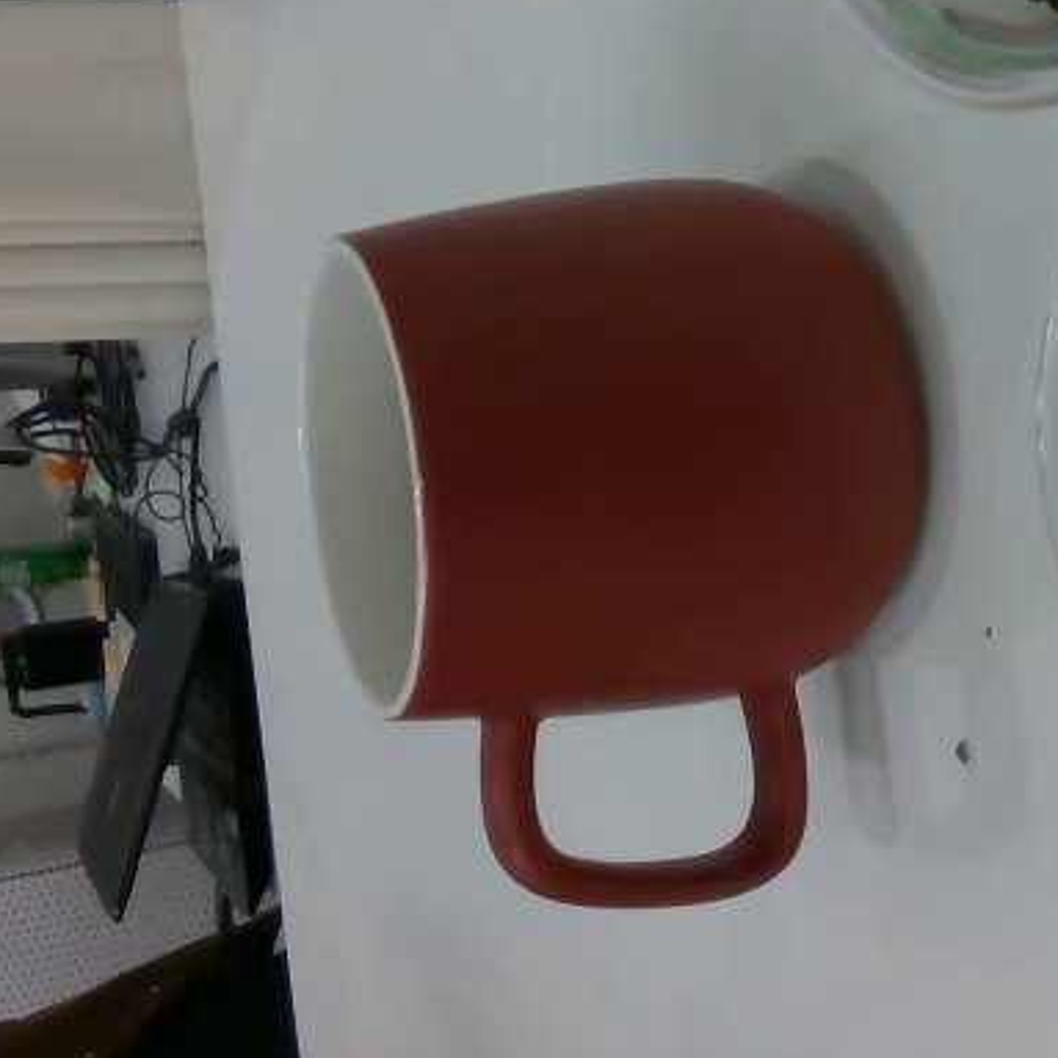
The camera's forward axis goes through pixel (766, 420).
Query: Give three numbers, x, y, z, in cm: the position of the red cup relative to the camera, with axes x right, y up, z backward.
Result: (-2.4, 0.0, -25.3)
